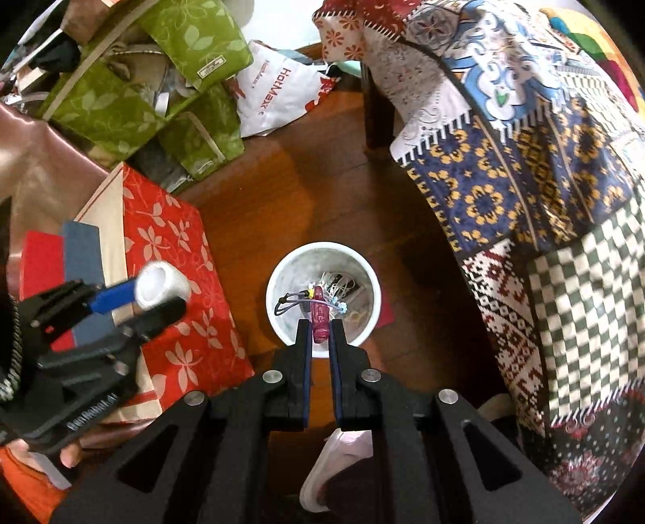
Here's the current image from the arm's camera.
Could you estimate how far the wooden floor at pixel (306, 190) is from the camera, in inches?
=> 25.6 in.
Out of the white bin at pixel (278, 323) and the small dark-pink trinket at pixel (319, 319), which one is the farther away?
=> The white bin.
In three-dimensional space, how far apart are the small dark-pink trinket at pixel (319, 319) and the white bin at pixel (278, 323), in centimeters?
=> 28.4 cm.
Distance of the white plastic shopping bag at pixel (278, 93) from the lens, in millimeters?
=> 598 mm.
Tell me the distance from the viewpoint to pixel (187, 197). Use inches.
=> 28.7 in.
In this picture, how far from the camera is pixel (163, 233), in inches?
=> 18.3 in.
